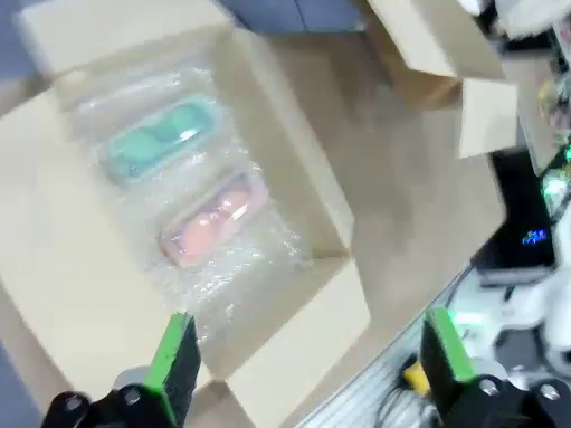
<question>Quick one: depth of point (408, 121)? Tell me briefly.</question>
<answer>It's 84.2 centimeters away.</answer>
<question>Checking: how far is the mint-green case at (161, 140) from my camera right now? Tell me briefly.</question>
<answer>48.4 centimeters or so.</answer>
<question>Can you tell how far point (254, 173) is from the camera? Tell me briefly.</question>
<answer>57.0 centimeters or so.</answer>
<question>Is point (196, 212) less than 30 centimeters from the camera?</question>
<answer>No</answer>
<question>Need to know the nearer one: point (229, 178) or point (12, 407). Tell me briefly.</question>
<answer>I'd say point (229, 178).</answer>
